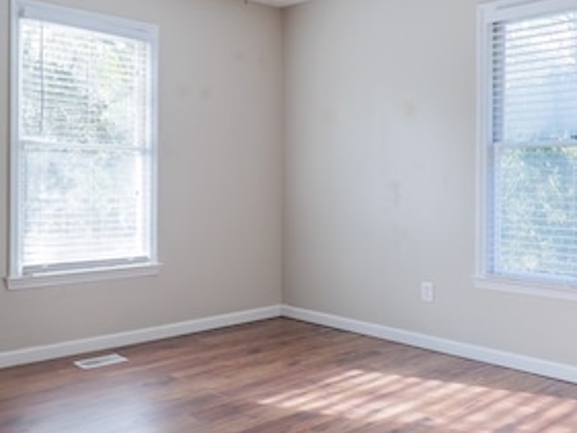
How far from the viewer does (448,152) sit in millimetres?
4407

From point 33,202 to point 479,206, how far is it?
286 centimetres

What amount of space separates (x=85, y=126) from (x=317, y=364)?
215 cm

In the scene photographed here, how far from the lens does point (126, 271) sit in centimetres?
419

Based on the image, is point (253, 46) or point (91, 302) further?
point (253, 46)

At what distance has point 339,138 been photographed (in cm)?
498

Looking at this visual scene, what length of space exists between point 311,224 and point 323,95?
3.46 feet

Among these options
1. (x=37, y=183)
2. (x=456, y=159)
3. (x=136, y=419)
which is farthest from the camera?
(x=456, y=159)

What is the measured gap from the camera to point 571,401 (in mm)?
3637

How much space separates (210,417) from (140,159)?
1.98 metres

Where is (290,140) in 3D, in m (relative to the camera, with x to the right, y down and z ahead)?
(-0.02, -0.65, 5.30)

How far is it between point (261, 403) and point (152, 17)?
273 centimetres

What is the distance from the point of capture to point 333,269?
5066 mm

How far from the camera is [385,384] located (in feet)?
12.2

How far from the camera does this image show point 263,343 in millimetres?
4470

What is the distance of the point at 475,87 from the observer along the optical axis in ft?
13.9

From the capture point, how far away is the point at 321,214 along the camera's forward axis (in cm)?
512

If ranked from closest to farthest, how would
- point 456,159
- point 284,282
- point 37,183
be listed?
point 37,183 < point 456,159 < point 284,282

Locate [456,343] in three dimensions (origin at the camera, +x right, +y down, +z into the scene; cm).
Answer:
(106, 83, 444)

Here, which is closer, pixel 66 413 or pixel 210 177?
pixel 66 413

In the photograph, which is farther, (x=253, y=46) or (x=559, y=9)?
(x=253, y=46)

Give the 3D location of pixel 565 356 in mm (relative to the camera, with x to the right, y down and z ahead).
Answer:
(1542, 795, 4005)

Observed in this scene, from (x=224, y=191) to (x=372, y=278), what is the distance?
4.22 ft
